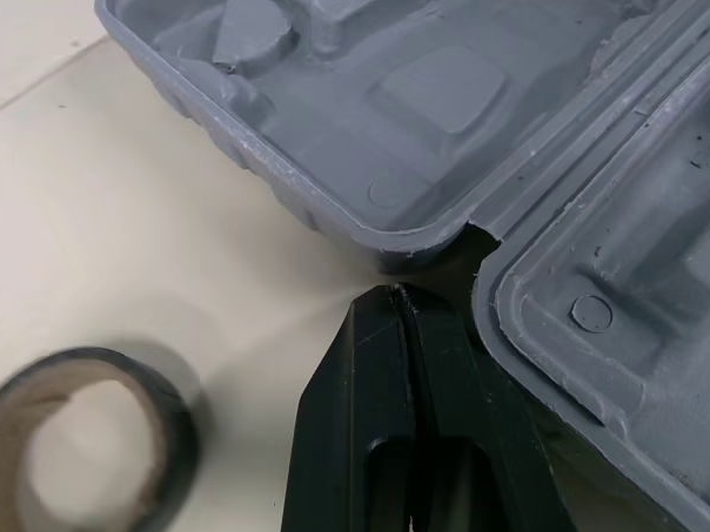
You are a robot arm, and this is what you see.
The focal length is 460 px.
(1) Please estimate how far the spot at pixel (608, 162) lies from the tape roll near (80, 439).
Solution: Roughly 12.0 centimeters in a straight line.
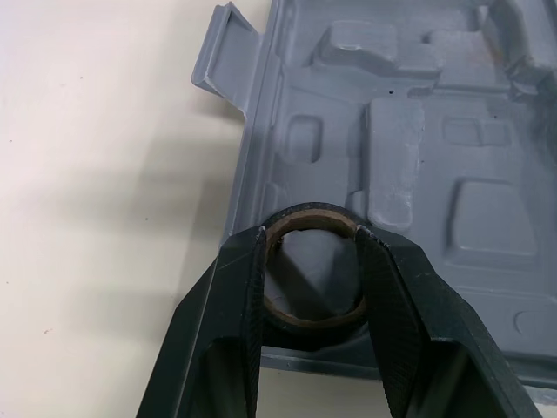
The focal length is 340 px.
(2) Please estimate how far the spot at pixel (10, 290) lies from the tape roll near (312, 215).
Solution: Roughly 10.8 centimeters in a straight line.
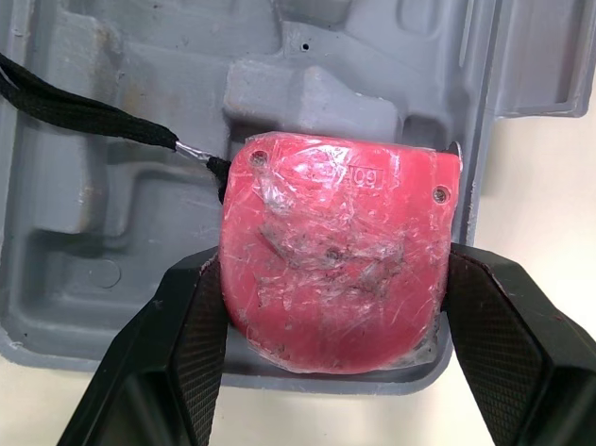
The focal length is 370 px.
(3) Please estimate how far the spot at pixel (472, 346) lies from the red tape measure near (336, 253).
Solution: Roughly 3.6 centimeters in a straight line.
